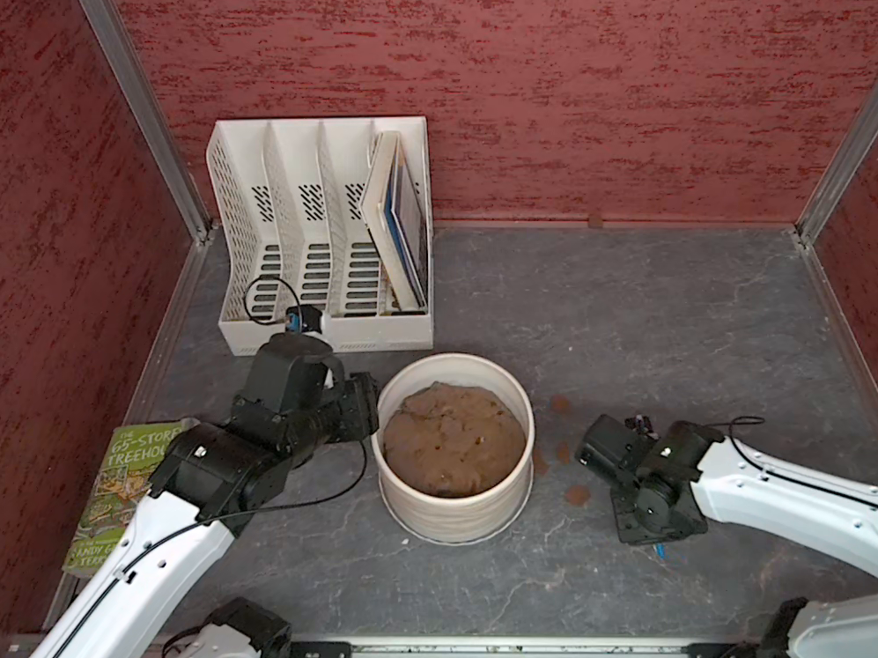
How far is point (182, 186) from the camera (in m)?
1.166
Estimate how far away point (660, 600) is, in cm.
81.7
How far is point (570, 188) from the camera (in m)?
1.214
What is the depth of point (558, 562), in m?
0.845
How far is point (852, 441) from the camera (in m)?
0.958
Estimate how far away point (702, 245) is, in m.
1.216
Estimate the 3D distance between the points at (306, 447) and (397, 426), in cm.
26.4
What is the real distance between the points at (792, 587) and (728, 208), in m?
0.690
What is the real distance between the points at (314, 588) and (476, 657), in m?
0.222
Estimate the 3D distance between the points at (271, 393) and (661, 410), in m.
0.654
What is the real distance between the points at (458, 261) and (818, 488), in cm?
76.8
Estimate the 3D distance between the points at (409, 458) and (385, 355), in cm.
25.0
